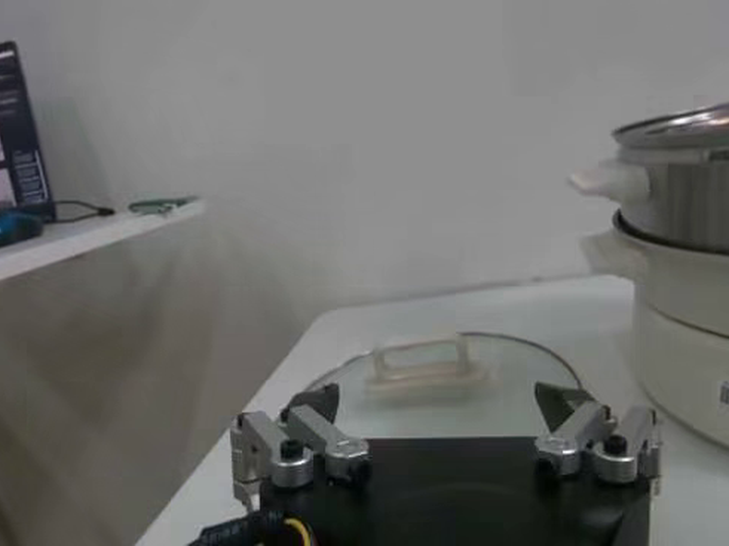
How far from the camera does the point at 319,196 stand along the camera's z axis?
2.481 feet

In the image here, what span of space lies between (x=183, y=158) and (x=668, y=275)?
712 millimetres

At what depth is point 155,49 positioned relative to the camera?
2.497 ft

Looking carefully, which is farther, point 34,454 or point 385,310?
point 34,454

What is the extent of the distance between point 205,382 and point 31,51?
0.60 metres

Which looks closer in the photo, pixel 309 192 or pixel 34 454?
pixel 309 192

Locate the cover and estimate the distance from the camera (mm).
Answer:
(446,368), 449 mm

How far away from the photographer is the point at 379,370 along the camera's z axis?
466 millimetres

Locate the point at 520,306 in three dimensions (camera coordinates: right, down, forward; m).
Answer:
(0.209, 0.044, 0.634)

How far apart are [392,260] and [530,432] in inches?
16.04

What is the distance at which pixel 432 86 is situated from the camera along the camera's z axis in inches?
26.37

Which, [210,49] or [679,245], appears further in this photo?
[210,49]

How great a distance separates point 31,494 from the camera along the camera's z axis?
1.09 m

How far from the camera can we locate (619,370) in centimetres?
44.0

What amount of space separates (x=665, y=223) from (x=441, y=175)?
41.7 cm

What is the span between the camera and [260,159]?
2.507 ft

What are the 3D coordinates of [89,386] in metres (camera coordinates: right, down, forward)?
(-0.514, 0.214, 0.967)

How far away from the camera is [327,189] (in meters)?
0.75
